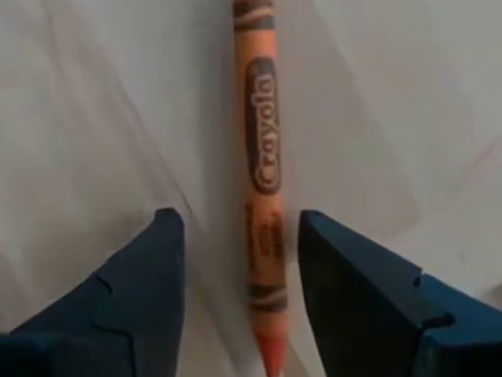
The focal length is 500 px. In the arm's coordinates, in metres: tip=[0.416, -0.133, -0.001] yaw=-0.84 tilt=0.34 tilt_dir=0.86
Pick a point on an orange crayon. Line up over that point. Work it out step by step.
Orange crayon: pixel (261, 162)
Going straight down, the gripper lands at: (248, 231)
Error right in the image ≈ 0.003 m
Error up in the image ≈ 0.015 m
Image right, in the arm's axes = (cos(yaw), sin(yaw)) = (cos(-0.84), sin(-0.84)) = (0.667, -0.745)
Image up, in the arm's axes = (-sin(yaw), cos(yaw)) = (0.745, 0.667)
Move = error right × image right + error up × image up = 0.003 × (0.667, -0.745) + 0.015 × (0.745, 0.667) = (0.013, 0.008) m
Target = tip + move = (0.416, -0.133) + (0.013, 0.008) = (0.429, -0.125) m
Length of the move = √(0.013² + 0.008²) = 0.015 m
Already lined up (within 0.02 m)? 0.015 < 0.02, so yes
